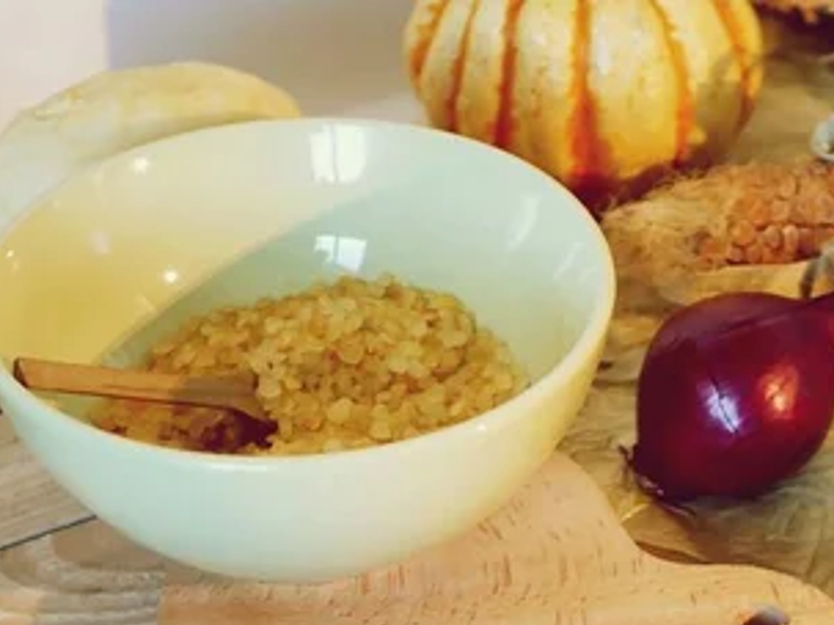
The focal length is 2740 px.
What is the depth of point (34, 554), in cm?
81.1
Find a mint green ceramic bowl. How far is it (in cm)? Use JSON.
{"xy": [276, 246], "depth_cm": 83.7}
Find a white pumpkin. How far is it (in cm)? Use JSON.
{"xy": [89, 133], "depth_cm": 86.2}
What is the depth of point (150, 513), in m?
0.721
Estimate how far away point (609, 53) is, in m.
0.940
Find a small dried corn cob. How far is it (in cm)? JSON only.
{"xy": [780, 213], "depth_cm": 92.9}
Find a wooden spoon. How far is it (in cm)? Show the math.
Pixel: (147, 386)
Edge pixels: (12, 370), (273, 419)
Size in pixels = √((273 − 12)² + (419 − 370)²) = 266 px
Physical size ≈ 7.4 cm
Distance from the camera = focal length × physical size ÷ size in pixels = 2740 × 7.4 ÷ 266 = 76.2 cm
